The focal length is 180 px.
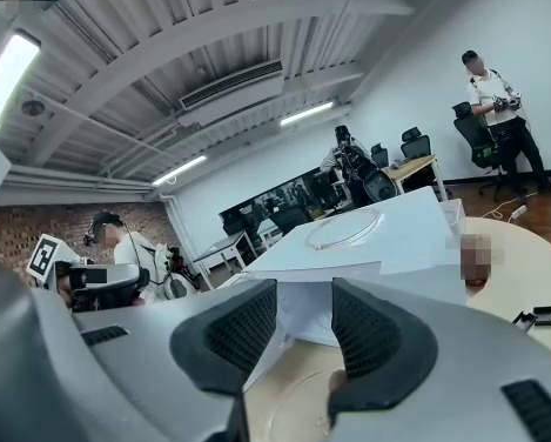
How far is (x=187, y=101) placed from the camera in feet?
6.17

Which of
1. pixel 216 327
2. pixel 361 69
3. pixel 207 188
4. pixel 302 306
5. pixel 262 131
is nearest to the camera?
pixel 216 327

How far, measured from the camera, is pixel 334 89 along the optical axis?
3.23 m

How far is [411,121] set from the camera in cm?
223.7

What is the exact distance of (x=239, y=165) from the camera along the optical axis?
427.6 centimetres

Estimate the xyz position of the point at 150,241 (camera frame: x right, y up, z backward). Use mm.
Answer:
(-2875, -541, -3804)

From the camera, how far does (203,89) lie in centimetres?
184.7

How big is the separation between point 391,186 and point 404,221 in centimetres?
182.9

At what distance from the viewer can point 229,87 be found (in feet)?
6.22

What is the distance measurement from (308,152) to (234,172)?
6.371ft

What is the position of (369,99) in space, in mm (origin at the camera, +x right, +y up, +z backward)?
(1956, 2557, -2866)

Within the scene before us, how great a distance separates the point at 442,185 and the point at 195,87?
368.8cm

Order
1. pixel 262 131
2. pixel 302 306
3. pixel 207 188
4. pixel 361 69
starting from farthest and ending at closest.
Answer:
pixel 207 188 > pixel 262 131 > pixel 361 69 > pixel 302 306

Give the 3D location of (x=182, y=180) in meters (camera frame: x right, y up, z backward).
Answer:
(-2.266, 0.919, -4.054)

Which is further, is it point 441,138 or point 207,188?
point 207,188

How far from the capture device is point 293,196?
14.301ft

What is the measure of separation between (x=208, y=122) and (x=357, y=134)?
3.57m

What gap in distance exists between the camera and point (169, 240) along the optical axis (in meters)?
4.46

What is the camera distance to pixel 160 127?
2307mm

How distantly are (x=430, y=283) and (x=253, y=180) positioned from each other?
4.39m

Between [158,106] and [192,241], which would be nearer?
[158,106]

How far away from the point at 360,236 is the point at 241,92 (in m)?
2.60

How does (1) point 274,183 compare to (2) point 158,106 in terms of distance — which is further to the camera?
(1) point 274,183
